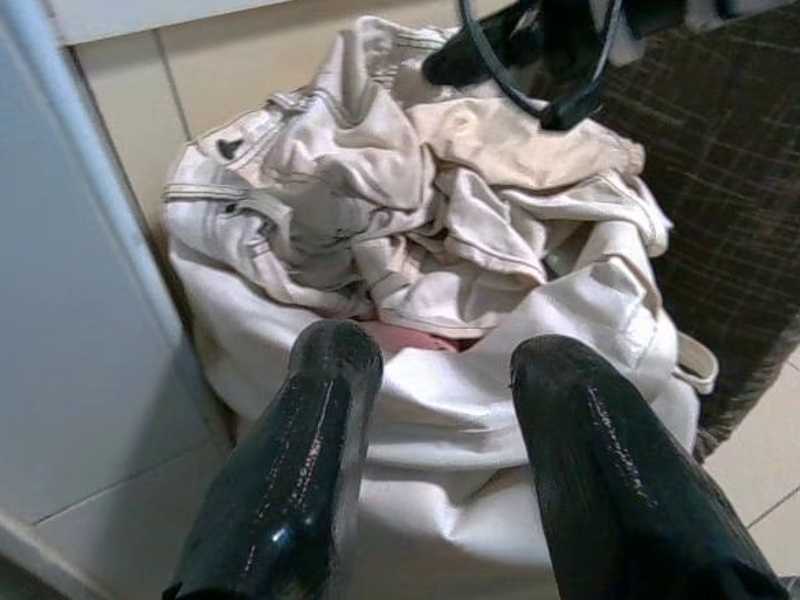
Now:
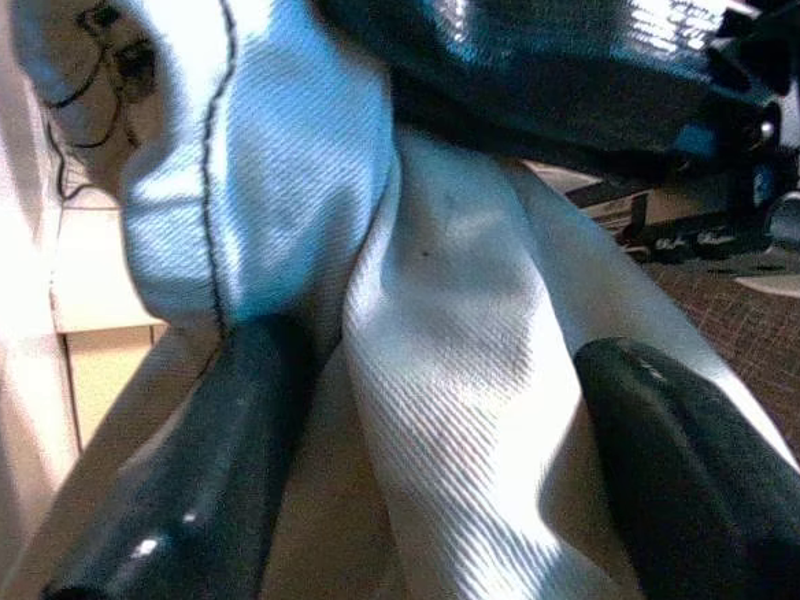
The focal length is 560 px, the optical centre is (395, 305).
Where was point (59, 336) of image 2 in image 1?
[67, 45]
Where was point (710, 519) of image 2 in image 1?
on the gripper
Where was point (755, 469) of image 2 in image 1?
on the gripper
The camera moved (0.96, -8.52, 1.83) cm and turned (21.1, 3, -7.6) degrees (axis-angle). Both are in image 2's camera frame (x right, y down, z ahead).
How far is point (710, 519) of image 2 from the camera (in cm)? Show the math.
Same point in image 1: it moves with the camera, so can't triangulate
Estimated depth: about 6.0 cm
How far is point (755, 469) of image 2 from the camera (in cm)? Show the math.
Same point in image 1: it moves with the camera, so can't triangulate
Estimated depth: about 6.1 cm
